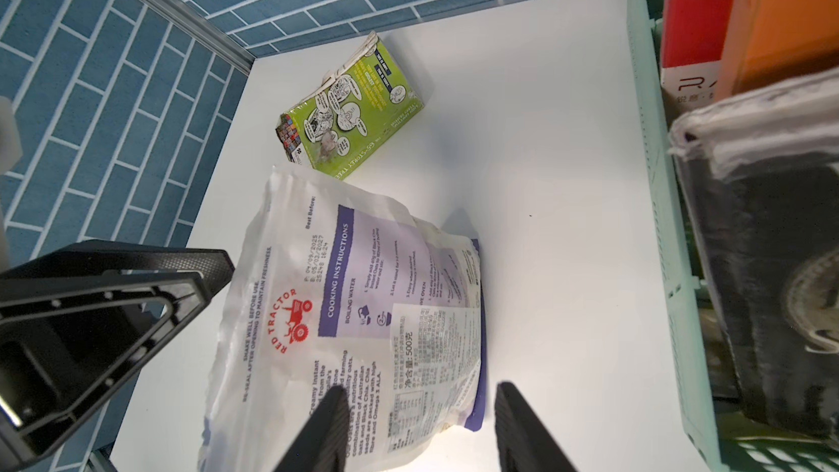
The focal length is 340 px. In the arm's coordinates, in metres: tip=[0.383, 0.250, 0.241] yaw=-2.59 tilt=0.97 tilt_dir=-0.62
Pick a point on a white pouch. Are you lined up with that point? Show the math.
White pouch: at (355, 295)
Where the gripper would land if lowered straight down: (553, 373)
Gap right in the picture ≈ -0.064 m
Gap up in the picture ≈ 0.038 m
Picture right, in the arm's axes = (cos(yaw), sin(yaw)) = (cos(-2.59), sin(-2.59)) = (-0.852, -0.524)
Picture up, in the arm's axes = (-sin(yaw), cos(yaw)) = (0.524, -0.852)
Move = gap right × picture right + gap up × picture up = -0.064 × (-0.852, -0.524) + 0.038 × (0.524, -0.852) = (0.074, 0.001) m
New position = tip + move = (0.383, 0.250) + (0.074, 0.001) = (0.457, 0.251) m
Distance to move = √(0.074² + 0.001²) = 0.074 m
Lined up (within 0.02 m)? 0.074 ≥ 0.02, so no
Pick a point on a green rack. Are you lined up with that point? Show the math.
Green rack: at (803, 466)
Where the gripper would land if lowered straight down: (553, 373)
Gap right in the picture ≈ 0.117 m
Gap up in the picture ≈ -0.032 m
Picture right, in the arm's axes = (cos(yaw), sin(yaw)) = (cos(-2.59), sin(-2.59)) = (-0.852, -0.524)
Picture up, in the arm's axes = (-sin(yaw), cos(yaw)) = (0.524, -0.852)
Move = gap right × picture right + gap up × picture up = 0.117 × (-0.852, -0.524) + (-0.032) × (0.524, -0.852) = (-0.116, -0.034) m
New position = tip + move = (0.383, 0.250) + (-0.116, -0.034) = (0.267, 0.216) m
Distance to move = √((-0.116)² + (-0.034)²) = 0.121 m
Lined up (within 0.02 m)? 0.121 ≥ 0.02, so no
